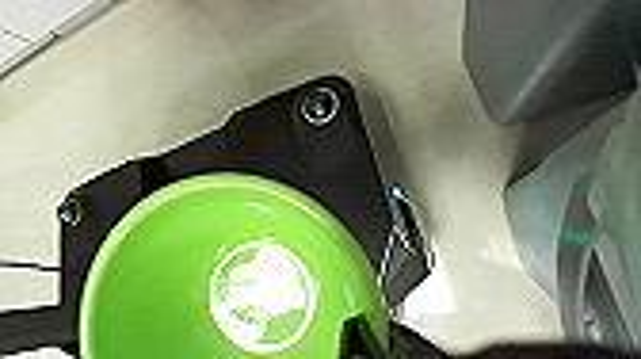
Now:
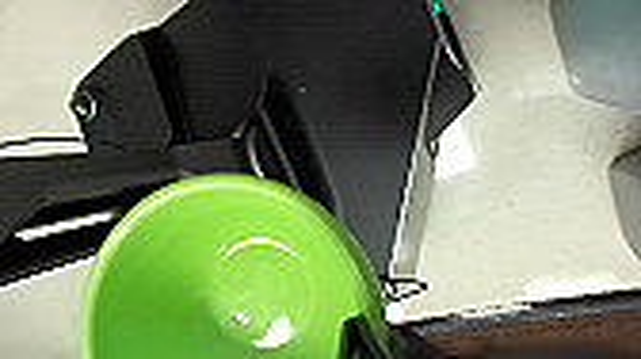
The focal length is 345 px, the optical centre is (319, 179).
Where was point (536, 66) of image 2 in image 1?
[492, 243]
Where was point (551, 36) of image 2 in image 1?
[502, 215]
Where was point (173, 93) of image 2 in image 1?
hidden
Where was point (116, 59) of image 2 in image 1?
[113, 177]
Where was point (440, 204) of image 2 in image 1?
out of view
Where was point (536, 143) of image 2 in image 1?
[493, 315]
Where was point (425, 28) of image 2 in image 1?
[383, 214]
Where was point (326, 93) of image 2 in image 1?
hidden
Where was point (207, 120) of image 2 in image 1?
hidden
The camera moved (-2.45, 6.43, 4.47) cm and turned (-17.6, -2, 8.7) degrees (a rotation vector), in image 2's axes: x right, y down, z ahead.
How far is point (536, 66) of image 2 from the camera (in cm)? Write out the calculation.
In image 1: (492, 243)
Lens distortion: small
Corrected for the turn = (492, 243) rotated by (17.6, 2, -8.7) degrees = (508, 108)
Parallax in y = 108 − 66 = 42 px
Pixels from centre = 108 − 179 = -71 px
Depth = (focal length × move down − pixels from centre × move ahead) ÷ parallax = (345 × 6.43 − (-71) × 4.47) ÷ 42 = (2218.35 − (-317.37)) ÷ 42 = 2535.72 ÷ 42 = 60.4 cm
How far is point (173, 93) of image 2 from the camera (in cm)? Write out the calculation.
In image 1: hidden, so can't triangulate
Depth by eye ≈ 58.2 cm
